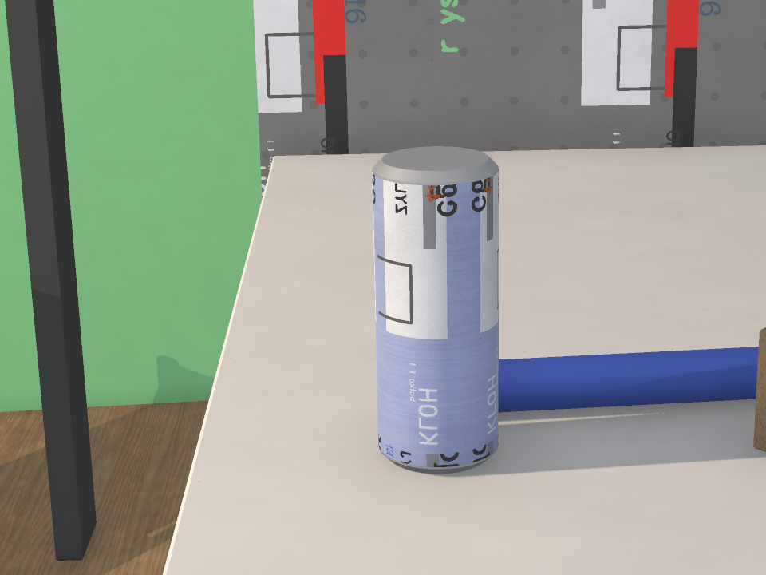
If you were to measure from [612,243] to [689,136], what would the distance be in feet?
0.92

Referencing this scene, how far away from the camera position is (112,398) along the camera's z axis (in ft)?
10.82

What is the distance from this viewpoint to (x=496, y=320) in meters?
0.69

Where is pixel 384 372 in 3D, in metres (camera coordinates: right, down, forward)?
(0.001, 0.036, 0.697)

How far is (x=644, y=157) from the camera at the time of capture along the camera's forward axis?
1249 millimetres

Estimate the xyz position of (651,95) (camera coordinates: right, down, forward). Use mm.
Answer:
(209, -150, 1267)

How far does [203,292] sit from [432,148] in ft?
8.46

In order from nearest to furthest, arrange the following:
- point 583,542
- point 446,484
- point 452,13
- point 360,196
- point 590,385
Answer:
point 583,542 → point 446,484 → point 590,385 → point 360,196 → point 452,13

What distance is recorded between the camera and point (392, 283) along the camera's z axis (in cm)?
67.8

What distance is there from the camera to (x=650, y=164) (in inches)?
48.37

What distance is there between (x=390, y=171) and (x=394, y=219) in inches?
0.78

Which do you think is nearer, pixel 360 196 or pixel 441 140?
pixel 360 196

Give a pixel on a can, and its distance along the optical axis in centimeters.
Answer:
(436, 307), 67.3 centimeters

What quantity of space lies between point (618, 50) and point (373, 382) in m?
0.54

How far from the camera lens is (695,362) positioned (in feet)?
2.49

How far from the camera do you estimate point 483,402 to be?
2.280 feet

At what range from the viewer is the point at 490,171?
67.0 cm

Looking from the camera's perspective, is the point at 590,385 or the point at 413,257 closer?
the point at 413,257
